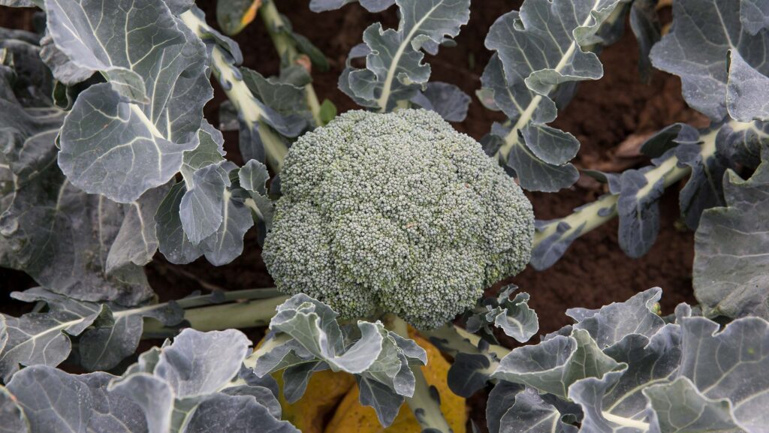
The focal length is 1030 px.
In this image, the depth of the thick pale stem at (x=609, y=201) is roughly seventy-one centimetres.
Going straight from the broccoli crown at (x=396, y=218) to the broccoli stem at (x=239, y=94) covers fourteen centimetres.
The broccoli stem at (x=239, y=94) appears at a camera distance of sixty-seven centimetres.
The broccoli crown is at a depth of sixty-two centimetres.
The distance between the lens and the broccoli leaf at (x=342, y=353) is fifty-seven centimetres.
